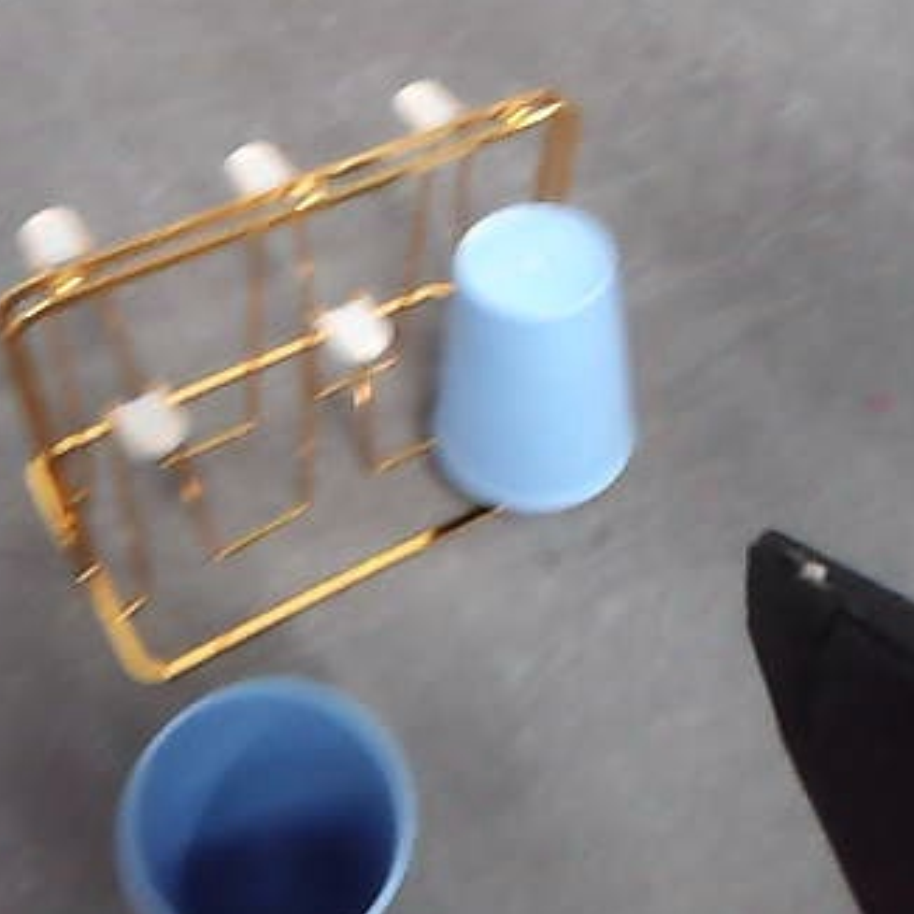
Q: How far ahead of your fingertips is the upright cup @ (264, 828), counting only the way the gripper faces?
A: 24.4 centimeters
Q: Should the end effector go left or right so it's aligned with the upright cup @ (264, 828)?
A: left
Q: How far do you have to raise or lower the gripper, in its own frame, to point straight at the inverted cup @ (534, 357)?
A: down by 10.4 centimeters
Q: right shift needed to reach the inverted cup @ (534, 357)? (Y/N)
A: Y
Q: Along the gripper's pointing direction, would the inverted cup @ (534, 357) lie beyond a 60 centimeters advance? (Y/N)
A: N
